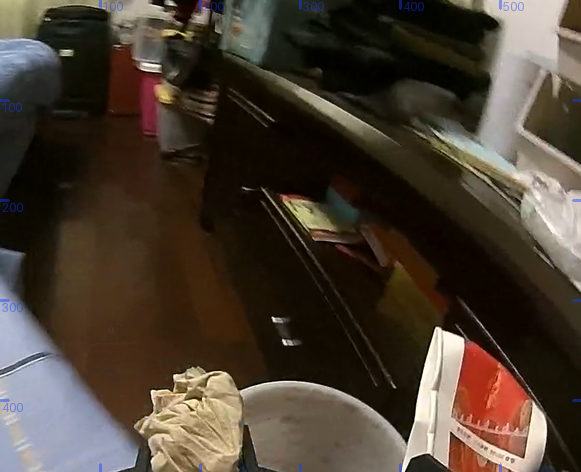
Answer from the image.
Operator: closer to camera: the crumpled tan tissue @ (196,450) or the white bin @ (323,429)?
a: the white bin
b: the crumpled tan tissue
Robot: b
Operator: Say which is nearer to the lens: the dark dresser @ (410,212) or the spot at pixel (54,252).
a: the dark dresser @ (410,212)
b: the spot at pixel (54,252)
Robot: a
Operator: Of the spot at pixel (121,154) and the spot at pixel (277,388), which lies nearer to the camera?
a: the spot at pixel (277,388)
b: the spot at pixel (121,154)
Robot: a
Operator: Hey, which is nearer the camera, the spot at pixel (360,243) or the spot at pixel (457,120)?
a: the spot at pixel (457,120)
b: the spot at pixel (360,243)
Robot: a
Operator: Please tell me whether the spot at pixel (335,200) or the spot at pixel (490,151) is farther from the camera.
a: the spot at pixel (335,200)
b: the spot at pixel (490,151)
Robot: a
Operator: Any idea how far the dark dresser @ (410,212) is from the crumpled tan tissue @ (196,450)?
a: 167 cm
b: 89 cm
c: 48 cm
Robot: c
